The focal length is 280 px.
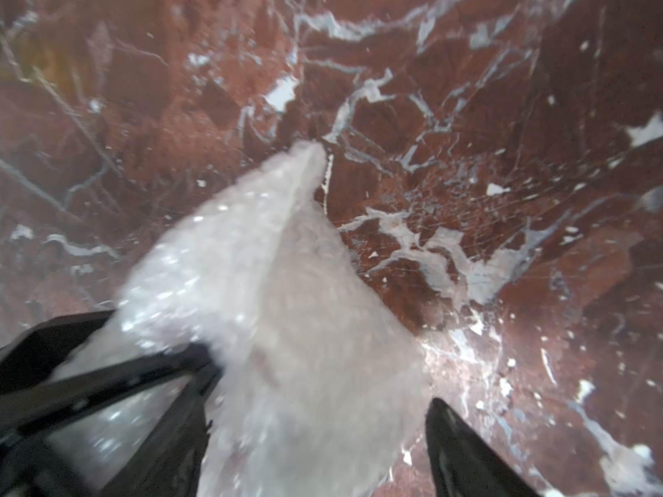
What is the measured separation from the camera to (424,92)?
0.436 ft

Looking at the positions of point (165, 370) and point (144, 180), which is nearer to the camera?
point (165, 370)

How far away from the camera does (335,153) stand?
15.1cm

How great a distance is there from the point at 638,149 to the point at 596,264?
4.2 centimetres

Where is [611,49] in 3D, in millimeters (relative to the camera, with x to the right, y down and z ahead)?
(102, -68, 110)

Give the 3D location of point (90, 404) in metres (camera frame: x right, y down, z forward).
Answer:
(-0.080, 0.048, 0.087)

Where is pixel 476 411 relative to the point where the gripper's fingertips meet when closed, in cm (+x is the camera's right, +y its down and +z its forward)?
(7.8, 2.5, 5.0)

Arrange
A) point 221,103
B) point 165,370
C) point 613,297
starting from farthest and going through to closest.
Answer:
point 221,103 > point 613,297 > point 165,370

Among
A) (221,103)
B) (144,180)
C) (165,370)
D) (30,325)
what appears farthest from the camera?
(30,325)

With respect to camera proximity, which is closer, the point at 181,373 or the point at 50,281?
the point at 181,373

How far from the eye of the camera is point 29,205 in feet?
0.88

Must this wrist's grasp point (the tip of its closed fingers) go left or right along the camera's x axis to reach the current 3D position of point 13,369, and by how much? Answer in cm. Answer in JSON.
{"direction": "left", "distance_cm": 12.8}

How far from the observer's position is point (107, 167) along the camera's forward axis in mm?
218

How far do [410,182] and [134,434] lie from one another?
0.16 m

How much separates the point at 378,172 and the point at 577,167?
0.08 m

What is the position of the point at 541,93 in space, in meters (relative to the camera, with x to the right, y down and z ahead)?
(0.084, -0.058, 0.119)

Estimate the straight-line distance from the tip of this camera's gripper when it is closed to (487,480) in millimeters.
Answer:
51

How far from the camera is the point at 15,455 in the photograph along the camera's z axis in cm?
7.3

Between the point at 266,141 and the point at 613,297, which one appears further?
the point at 266,141

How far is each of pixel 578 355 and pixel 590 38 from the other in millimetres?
118

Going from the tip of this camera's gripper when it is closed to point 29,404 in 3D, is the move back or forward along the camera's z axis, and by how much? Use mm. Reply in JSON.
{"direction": "back", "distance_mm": 17}

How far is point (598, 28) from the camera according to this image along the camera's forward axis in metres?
0.11

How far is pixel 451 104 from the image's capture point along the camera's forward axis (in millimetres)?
130

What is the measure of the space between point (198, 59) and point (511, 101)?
0.578 feet

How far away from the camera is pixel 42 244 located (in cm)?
27.2

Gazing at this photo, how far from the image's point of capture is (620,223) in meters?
0.12

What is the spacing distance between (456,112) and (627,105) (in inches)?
2.25
